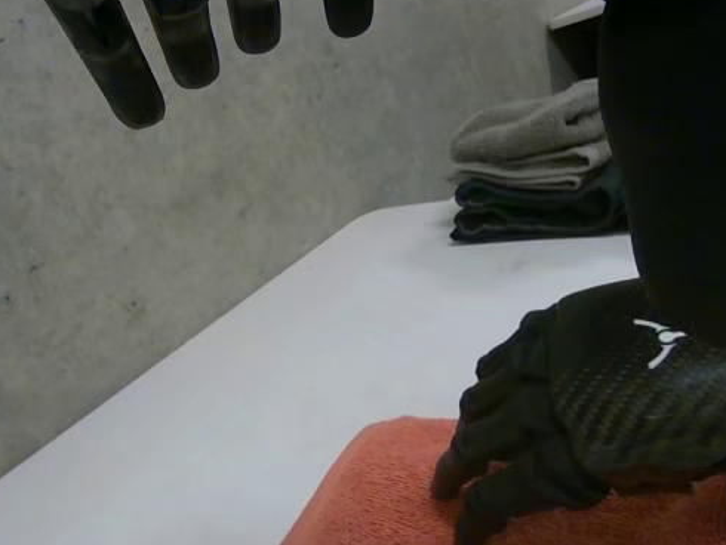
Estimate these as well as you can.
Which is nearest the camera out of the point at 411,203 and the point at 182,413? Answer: The closer one is the point at 182,413.
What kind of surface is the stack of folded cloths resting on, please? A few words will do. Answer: A smooth white tabletop.
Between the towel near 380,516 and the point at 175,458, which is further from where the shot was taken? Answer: It's the point at 175,458.
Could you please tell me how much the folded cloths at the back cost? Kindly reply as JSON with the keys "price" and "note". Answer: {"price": null, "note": "I'm sorry, the price can't be told from the photo."}
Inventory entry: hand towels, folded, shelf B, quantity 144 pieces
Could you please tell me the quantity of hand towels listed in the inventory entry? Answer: 144 pieces.
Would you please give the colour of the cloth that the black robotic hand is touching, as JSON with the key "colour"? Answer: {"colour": "orange"}
